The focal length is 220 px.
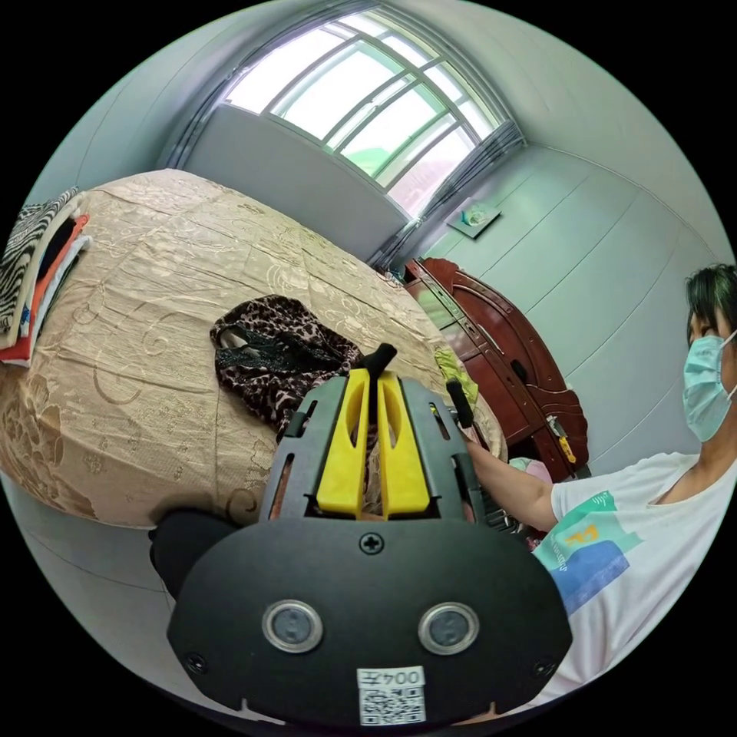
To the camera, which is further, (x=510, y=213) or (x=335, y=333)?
(x=510, y=213)

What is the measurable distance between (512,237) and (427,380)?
6.883ft

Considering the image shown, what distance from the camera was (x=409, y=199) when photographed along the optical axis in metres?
2.451

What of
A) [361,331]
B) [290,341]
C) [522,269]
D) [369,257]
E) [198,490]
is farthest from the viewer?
[369,257]

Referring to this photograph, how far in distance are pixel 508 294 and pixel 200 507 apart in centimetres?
245.4

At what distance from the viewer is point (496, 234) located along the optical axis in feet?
6.456

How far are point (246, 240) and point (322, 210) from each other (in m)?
1.871

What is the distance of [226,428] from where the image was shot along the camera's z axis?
0.330 metres

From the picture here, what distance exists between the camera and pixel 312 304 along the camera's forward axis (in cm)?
83.5

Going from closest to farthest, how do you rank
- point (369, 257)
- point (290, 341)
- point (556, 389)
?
point (290, 341) < point (556, 389) < point (369, 257)

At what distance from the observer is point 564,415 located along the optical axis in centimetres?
119.0

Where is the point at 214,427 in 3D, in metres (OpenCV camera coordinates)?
(-0.275, 0.094, 0.313)

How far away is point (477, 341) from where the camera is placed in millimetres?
1692

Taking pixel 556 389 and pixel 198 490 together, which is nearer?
pixel 198 490

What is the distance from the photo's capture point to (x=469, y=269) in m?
2.203

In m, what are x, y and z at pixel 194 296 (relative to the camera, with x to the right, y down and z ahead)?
(-0.467, -0.205, 0.434)

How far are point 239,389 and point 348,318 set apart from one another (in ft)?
2.278

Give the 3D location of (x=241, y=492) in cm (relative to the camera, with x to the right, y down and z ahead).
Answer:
(-22.2, 20.0, 29.6)

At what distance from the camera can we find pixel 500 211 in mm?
1929

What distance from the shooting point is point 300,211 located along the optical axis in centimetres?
200.1

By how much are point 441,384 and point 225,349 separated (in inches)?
47.29

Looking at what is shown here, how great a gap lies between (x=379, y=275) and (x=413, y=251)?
4.037 feet

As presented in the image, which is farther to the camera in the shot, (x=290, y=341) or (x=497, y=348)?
(x=497, y=348)
